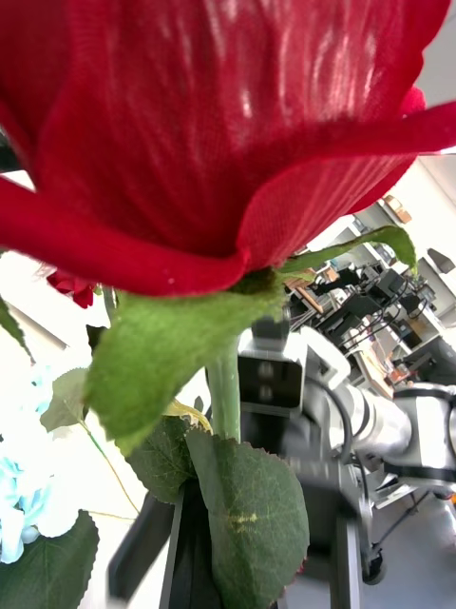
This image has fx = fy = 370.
Pixel column 402, row 201 sits three thousand eight hundred eighty-three millimetres from the camera.
The distance from the camera to pixel column 408, row 363 is three thousand forty-one millimetres.
The z-distance from the camera to pixel column 125, row 496 is five hundred one millimetres.
Pixel column 24, row 279 appears at a camera distance of six hundred nineteen millimetres.
The depth of pixel column 419, row 375 is three thousand twenty millimetres.
